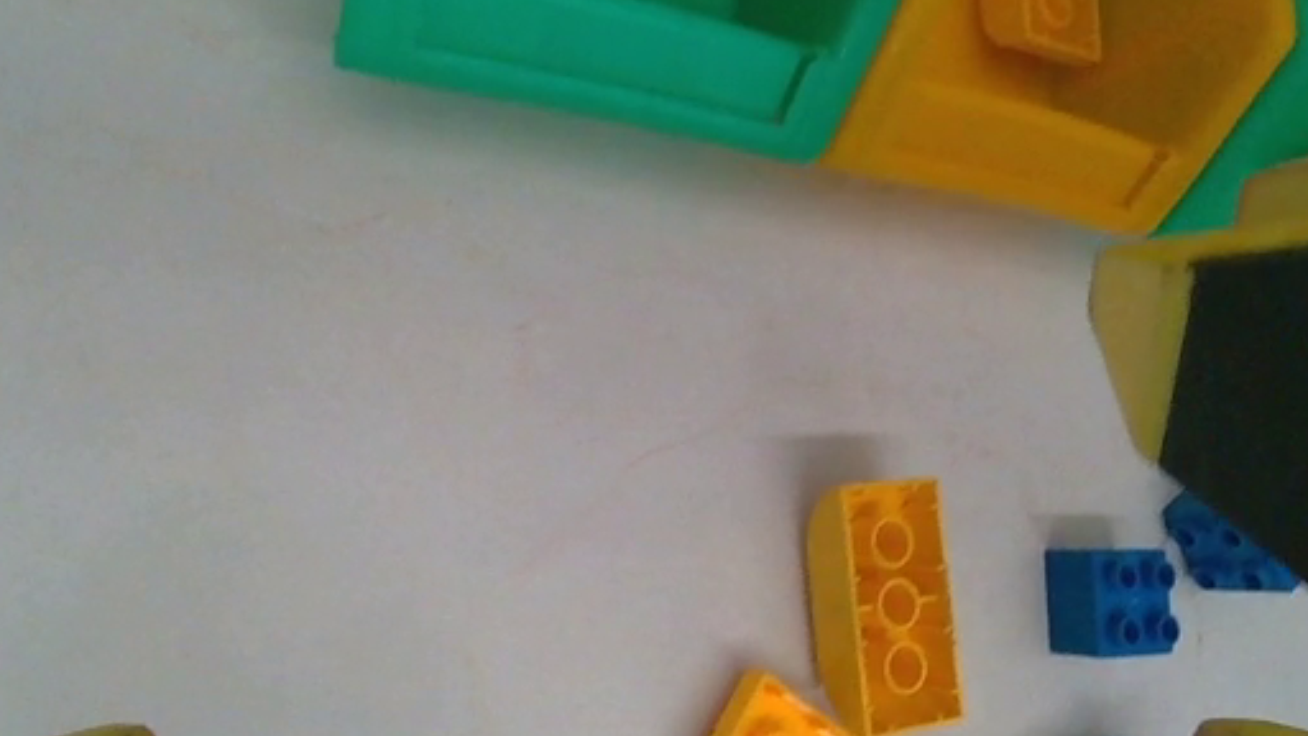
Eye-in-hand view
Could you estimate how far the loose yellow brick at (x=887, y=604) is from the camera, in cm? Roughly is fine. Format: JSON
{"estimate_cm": 27}
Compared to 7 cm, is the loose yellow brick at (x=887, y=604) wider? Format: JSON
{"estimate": false}
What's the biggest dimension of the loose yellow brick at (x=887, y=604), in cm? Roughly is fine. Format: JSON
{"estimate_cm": 6}
